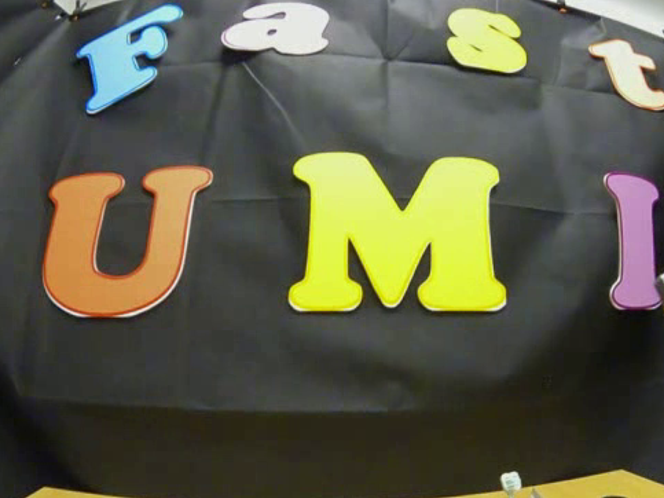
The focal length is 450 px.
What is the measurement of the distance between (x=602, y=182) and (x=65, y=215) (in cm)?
95.0

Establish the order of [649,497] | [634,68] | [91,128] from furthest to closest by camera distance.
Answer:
[634,68]
[91,128]
[649,497]

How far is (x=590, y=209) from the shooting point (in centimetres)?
70.8

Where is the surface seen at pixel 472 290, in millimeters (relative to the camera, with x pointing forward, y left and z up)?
(648, -214, -68)

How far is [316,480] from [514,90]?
0.899 meters

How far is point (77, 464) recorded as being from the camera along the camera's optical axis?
511mm

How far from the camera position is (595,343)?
0.635 meters

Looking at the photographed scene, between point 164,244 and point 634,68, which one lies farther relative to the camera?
point 634,68

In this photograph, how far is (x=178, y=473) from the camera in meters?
0.527

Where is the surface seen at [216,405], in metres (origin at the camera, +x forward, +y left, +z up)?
(0.561, 0.166, -0.237)

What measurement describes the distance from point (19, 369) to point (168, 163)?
0.435 metres

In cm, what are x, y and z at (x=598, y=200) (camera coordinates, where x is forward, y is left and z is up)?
(71.8, -48.6, 13.2)

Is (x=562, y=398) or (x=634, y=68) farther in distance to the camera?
(x=634, y=68)

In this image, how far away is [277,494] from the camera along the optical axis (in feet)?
1.754

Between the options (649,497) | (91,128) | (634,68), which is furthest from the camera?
(634,68)

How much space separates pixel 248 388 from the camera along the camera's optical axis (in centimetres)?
57.4

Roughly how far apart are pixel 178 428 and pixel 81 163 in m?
0.523

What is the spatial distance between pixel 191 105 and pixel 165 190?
0.199 metres

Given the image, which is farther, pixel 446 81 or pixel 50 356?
pixel 446 81

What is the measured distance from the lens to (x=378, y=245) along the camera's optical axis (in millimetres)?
663

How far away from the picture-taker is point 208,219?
65.9 cm

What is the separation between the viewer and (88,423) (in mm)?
530

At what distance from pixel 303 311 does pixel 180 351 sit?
18.8 cm
